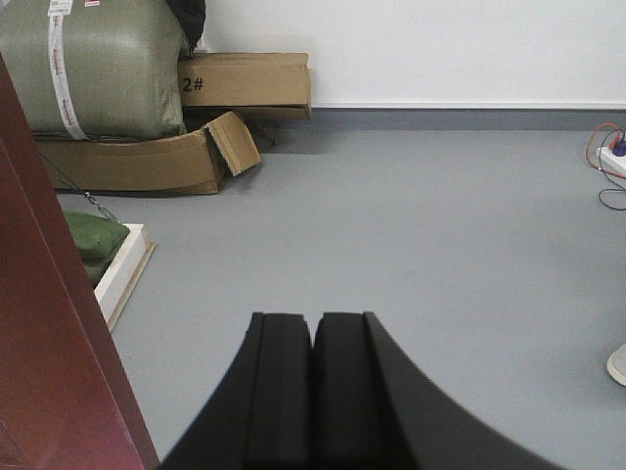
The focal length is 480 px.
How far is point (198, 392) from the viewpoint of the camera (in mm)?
1154

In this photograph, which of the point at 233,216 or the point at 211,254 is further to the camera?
the point at 233,216

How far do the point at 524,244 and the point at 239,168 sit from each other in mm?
1010

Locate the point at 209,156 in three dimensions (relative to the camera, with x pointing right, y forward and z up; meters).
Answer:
(-0.370, 1.751, 0.227)

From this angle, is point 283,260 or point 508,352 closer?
point 508,352

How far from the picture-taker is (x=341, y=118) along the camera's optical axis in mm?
2221

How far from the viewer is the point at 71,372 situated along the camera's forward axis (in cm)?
55.8

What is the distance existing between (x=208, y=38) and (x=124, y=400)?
173.1 centimetres

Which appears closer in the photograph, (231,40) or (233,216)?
(233,216)

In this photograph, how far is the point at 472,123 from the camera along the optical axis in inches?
86.39

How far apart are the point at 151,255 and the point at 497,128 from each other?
158.3 centimetres

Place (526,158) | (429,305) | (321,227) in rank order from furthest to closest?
(526,158), (321,227), (429,305)

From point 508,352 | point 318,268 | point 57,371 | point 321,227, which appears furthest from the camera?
point 321,227

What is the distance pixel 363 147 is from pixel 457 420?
6.798ft

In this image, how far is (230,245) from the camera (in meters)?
1.596

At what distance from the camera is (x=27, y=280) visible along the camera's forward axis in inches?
18.72

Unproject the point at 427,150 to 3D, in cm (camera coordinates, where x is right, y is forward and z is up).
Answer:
(49.1, 207.8, 29.5)

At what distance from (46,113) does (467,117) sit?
166.5 centimetres

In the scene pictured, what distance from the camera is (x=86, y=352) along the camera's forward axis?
0.564m

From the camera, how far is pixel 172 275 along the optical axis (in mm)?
1484

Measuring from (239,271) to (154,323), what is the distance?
0.289 metres

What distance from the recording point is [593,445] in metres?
1.035

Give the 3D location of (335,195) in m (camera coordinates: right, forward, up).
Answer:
(0.087, 1.821, 0.090)
